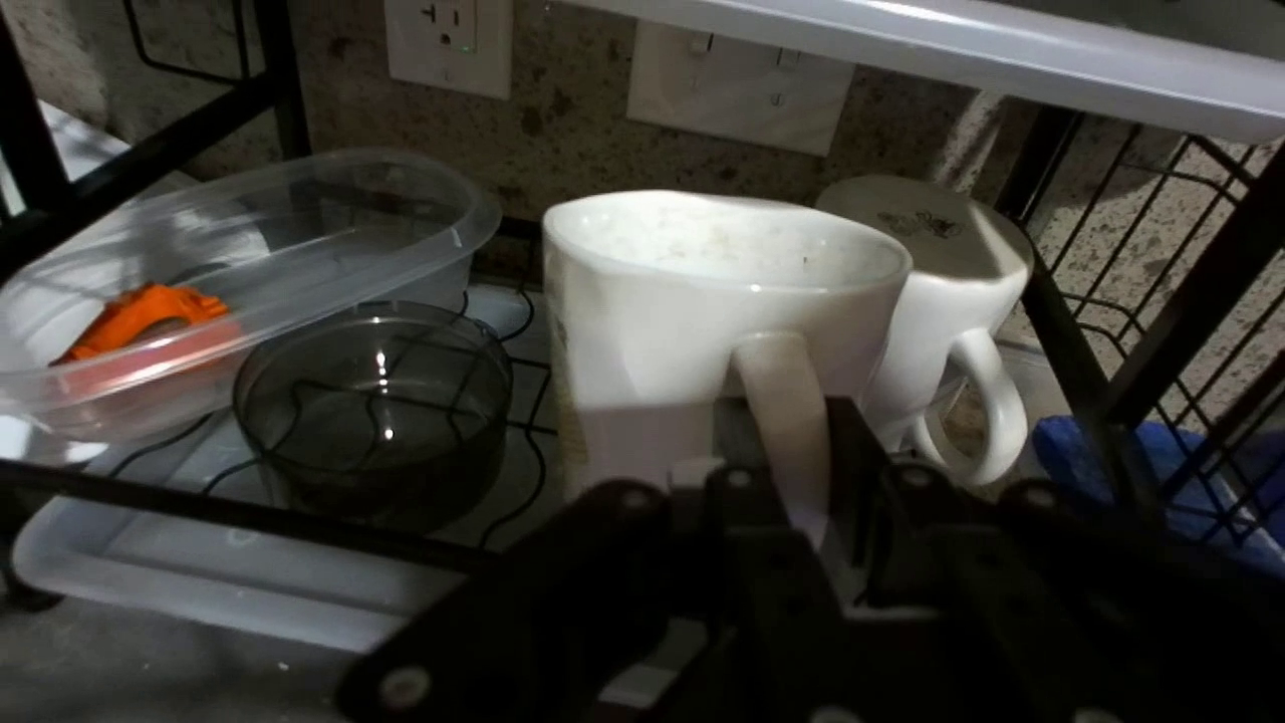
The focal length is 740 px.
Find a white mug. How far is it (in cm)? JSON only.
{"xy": [966, 244], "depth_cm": 31.7}
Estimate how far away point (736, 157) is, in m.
0.418
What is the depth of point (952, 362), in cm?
31.8
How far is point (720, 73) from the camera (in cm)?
38.6
